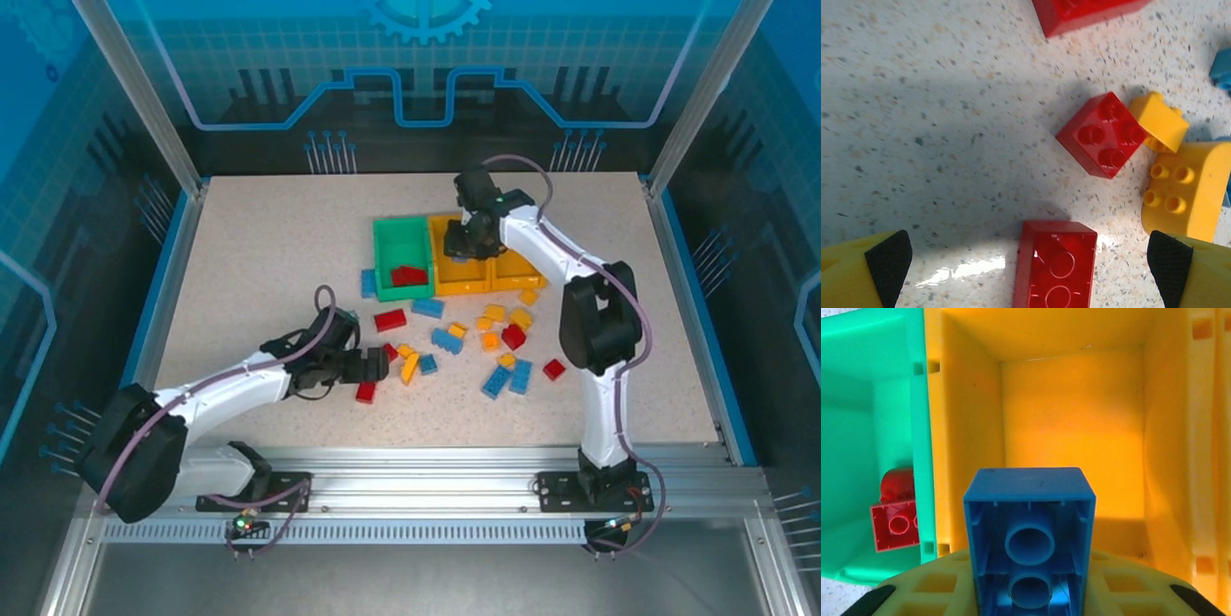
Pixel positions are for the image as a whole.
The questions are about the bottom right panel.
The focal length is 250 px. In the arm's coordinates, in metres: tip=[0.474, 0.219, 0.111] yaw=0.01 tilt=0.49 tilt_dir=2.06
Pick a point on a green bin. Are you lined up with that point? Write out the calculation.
Green bin: at (859, 404)
Going straight down, the gripper lands at: (1030, 557)
Error right in the picture ≈ -0.164 m
Error up in the picture ≈ 0.084 m
Picture right, in the arm's axes = (cos(yaw), sin(yaw)) = (cos(0.01), sin(0.01)) = (1.000, 0.010)
Picture up, in the arm's axes = (-sin(yaw), cos(yaw)) = (-0.010, 1.000)
Move = error right · picture right + error up · picture up = -0.164 · (1.000, 0.010) + 0.084 · (-0.010, 1.000) = (-0.165, 0.082) m
Goal = tip + move = (0.474, 0.219) + (-0.165, 0.082) = (0.309, 0.301) m
Length of the move = √((-0.165)² + 0.082²) = 0.184 m
Lined up (within 0.02 m)? 0.184 ≥ 0.02, so no
